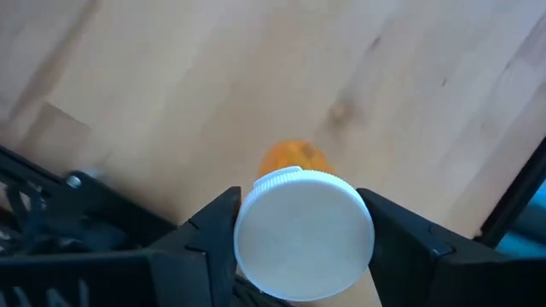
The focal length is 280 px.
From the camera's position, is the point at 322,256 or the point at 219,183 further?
the point at 219,183

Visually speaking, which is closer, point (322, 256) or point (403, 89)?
point (322, 256)

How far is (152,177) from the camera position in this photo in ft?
0.931

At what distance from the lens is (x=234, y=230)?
0.292 feet

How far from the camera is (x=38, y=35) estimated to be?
255mm

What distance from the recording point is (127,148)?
277mm

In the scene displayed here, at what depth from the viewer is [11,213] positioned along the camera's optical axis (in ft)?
0.884

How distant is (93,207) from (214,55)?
18.5cm

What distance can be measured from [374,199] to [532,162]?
1.175 feet

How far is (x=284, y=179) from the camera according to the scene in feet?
0.280

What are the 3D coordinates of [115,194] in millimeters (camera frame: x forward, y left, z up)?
(256, 150, -37)

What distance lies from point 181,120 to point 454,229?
0.336 m

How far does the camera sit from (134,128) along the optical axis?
0.275 metres

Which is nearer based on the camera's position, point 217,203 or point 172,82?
point 217,203

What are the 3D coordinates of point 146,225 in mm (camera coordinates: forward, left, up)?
(262, 123, -66)

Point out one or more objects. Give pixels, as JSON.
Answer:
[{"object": "orange medicine bottle", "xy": [290, 159]}]

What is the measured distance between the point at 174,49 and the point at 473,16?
1.035ft

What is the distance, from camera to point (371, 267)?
3.62 inches
